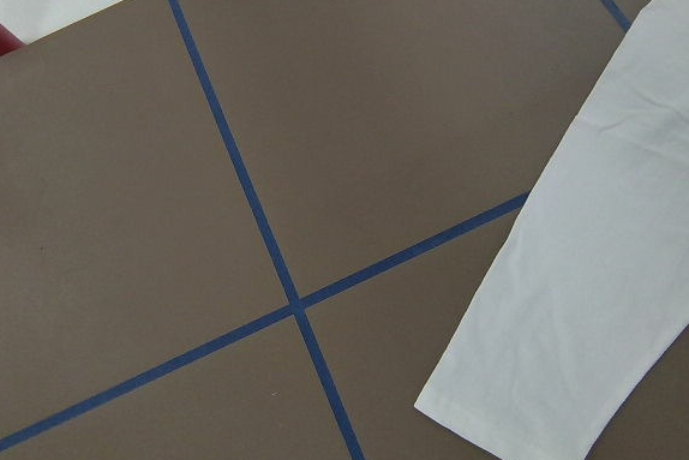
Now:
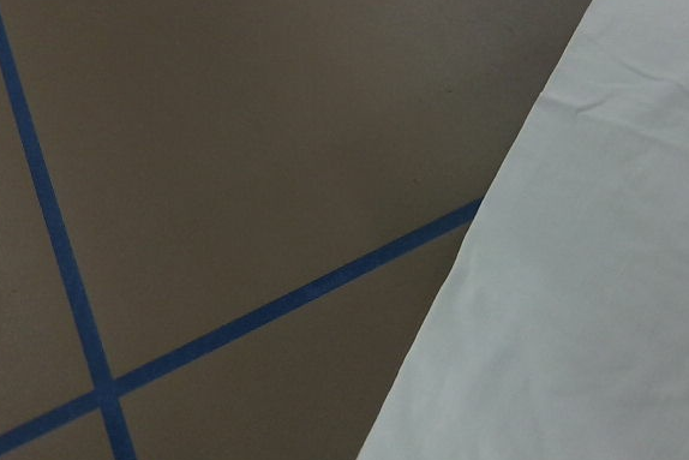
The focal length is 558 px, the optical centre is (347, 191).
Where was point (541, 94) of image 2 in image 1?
[576, 117]
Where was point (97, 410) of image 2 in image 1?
[292, 316]
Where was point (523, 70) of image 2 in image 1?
[565, 98]
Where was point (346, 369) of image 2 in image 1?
[438, 298]
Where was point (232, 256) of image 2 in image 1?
[366, 226]
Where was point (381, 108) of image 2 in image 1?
[462, 126]
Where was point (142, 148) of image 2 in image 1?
[303, 152]
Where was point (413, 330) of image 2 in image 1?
[480, 276]
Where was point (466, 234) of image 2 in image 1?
[517, 216]
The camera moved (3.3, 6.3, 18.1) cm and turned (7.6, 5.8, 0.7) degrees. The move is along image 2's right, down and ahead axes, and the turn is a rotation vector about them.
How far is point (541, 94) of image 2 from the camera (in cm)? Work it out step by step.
Match in image 1: (576, 117)
Lens distortion: small
Corrected for the turn = (576, 117) rotated by (-7.6, -5.8, -0.7) degrees = (510, 190)
Parallax in y = 190 − 94 = 96 px
Pixels from centre = 190 − 191 = -1 px
Depth = (focal length × move down − pixels from centre × move ahead) ÷ parallax = (558 × 6.3 − (-1) × 18.1) ÷ 96 = (3515.4 − (-18.1)) ÷ 96 = 3533.5 ÷ 96 = 36.8 cm
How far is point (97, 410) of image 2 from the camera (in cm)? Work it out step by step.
Match in image 1: (292, 316)
Lens distortion: small
Corrected for the turn = (292, 316) rotated by (-7.6, -5.8, -0.7) degrees = (233, 400)
Parallax in x = 233 − 97 = 136 px
Pixels from centre = 233 − 347 = -114 px
Depth = (focal length × move right − pixels from centre × move ahead) ÷ parallax = (558 × 3.3 − (-114) × 18.1) ÷ 136 = (1841.4 − (-2063.4)) ÷ 136 = 3904.8 ÷ 136 = 28.7 cm
